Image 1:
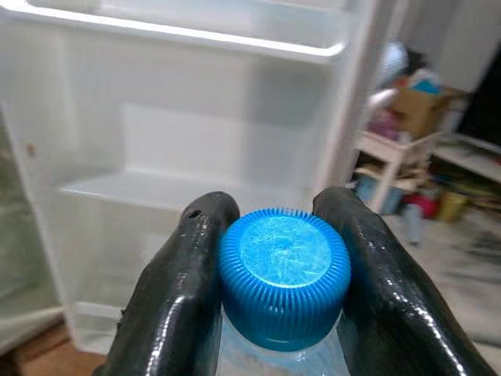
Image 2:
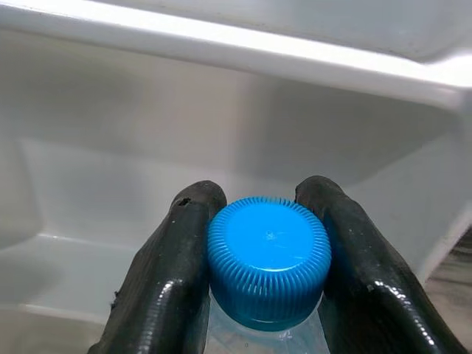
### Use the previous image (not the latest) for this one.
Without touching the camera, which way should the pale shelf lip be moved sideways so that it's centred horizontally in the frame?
right

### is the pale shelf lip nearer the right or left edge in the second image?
right

